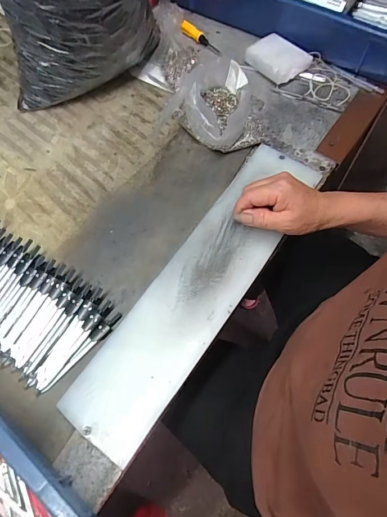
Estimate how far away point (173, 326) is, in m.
0.40
